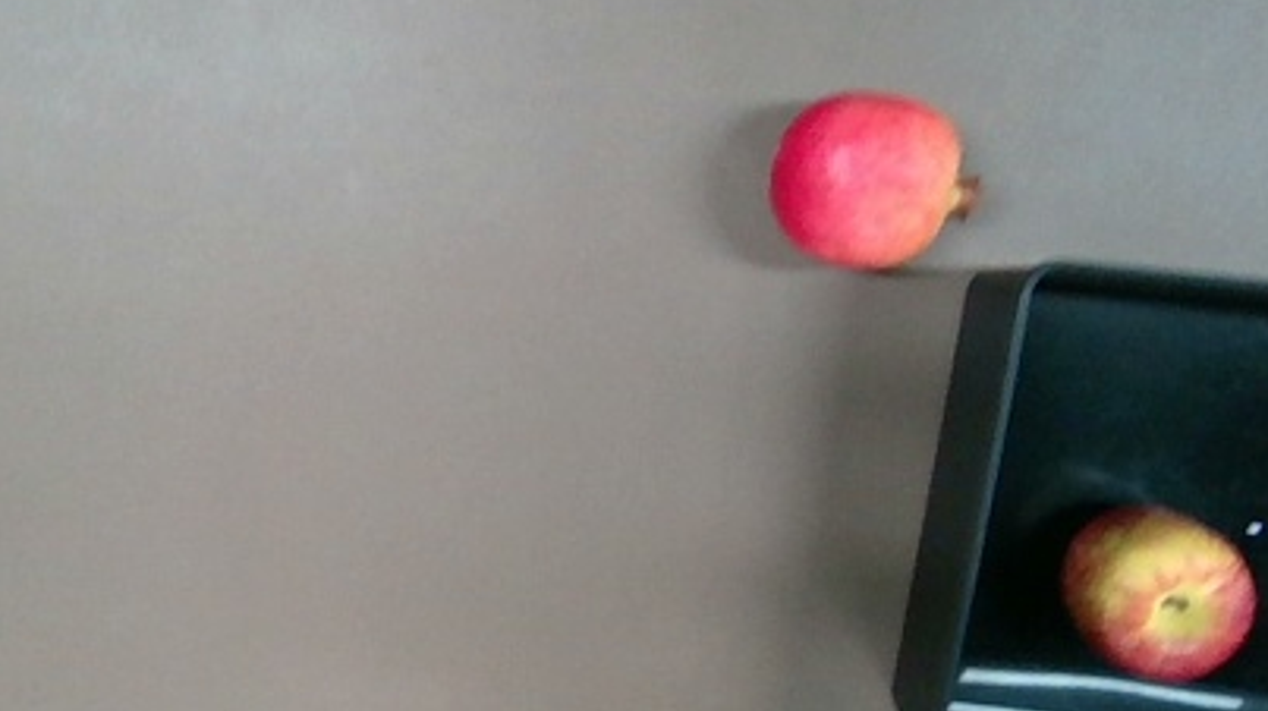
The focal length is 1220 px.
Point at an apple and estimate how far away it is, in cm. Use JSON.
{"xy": [1159, 589], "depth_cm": 51.6}
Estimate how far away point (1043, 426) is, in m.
0.578
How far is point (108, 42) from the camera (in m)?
0.589
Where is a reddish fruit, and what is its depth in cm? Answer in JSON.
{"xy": [866, 171], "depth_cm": 49.6}
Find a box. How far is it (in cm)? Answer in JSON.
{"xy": [1263, 410], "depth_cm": 56.5}
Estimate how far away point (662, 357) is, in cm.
59.2
